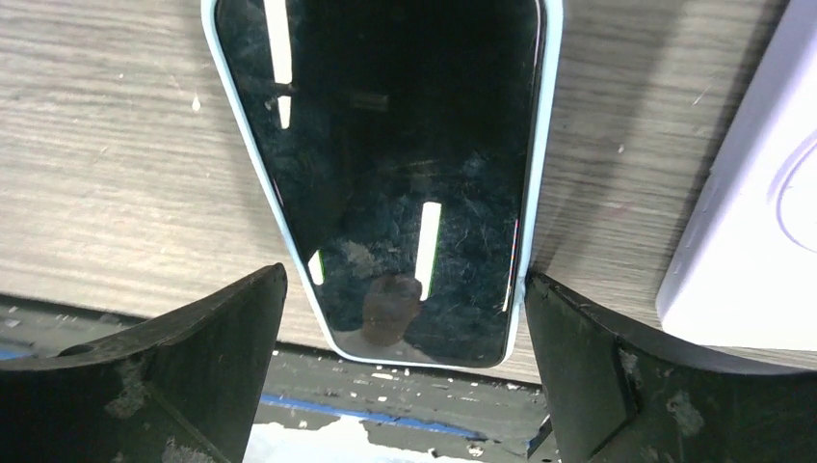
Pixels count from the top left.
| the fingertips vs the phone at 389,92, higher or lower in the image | Lower. |
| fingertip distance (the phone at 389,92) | 7.2 centimeters. |
